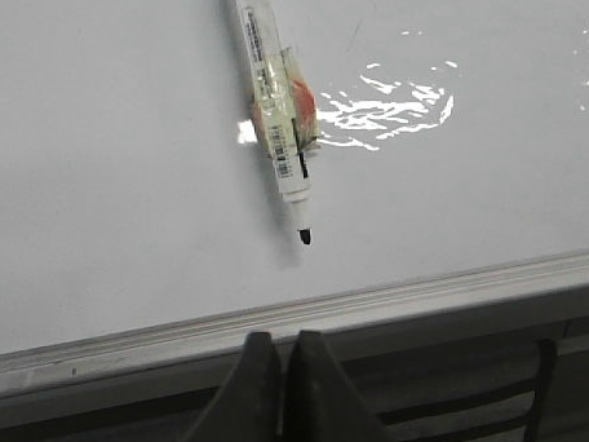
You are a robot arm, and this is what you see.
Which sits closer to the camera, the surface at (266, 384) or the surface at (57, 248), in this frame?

the surface at (266, 384)

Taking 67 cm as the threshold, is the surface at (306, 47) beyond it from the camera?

no

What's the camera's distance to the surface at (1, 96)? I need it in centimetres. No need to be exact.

around 28 cm

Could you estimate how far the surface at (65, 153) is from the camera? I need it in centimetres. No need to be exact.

around 29 cm

